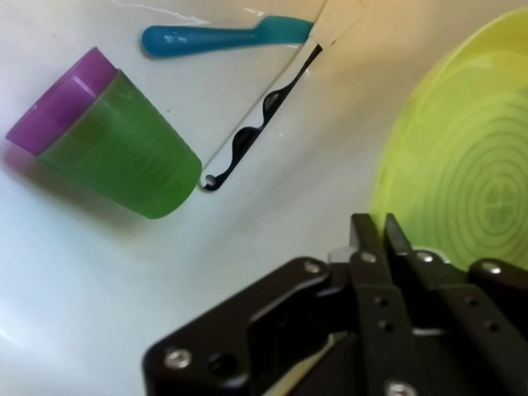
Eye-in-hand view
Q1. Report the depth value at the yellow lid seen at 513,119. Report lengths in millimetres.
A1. I'd estimate 202 millimetres.

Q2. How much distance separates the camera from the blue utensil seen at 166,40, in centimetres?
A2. Around 30.9 centimetres.

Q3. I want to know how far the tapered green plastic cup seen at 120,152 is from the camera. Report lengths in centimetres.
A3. That's 24.5 centimetres.

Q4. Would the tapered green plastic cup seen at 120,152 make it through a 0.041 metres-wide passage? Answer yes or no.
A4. no

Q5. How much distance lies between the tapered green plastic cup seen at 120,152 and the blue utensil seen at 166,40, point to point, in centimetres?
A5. Just about 11.3 centimetres.

